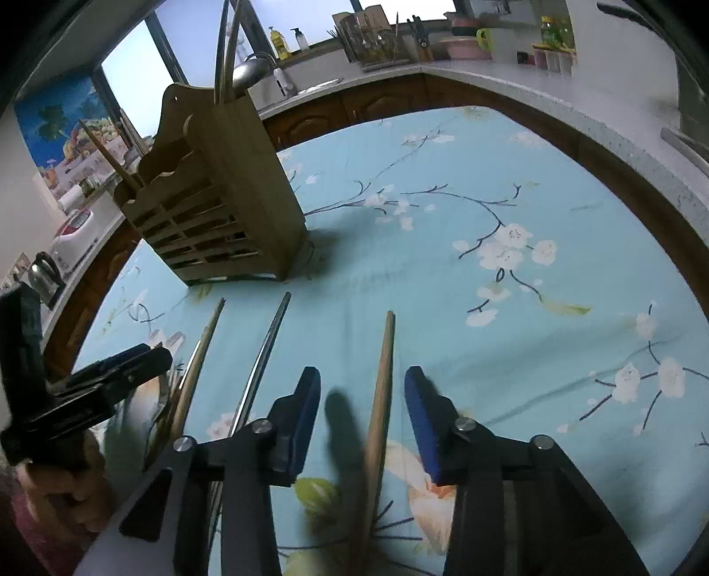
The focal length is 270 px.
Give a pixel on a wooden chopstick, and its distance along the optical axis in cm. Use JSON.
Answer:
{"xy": [381, 399], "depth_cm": 12.4}

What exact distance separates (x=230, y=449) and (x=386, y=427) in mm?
71

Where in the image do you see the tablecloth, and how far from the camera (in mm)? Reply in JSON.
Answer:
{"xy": [532, 310], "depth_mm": 124}

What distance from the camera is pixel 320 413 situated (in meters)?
0.13

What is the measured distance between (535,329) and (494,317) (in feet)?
0.08

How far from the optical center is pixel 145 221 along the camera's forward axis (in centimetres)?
17.9

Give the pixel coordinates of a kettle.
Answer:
[44,277]

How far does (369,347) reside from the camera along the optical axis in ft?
0.47

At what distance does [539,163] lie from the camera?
20.7 centimetres

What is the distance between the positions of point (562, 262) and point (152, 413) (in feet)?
1.03

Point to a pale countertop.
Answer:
[554,102]

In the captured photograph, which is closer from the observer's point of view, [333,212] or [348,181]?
[333,212]

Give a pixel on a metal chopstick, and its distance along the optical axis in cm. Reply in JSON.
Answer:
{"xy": [262, 363], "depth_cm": 15.8}

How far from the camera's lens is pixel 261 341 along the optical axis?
0.558 ft

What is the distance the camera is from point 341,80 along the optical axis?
986 millimetres

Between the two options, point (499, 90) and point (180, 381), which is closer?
point (180, 381)

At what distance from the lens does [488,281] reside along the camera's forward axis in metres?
0.14

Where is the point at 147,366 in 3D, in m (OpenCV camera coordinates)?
(-0.146, 0.043, 0.142)

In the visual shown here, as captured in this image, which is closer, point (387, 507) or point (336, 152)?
point (387, 507)

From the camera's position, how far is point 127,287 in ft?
1.11

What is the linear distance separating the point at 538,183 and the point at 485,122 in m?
0.20

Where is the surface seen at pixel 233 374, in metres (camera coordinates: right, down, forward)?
(-0.083, 0.046, 0.160)
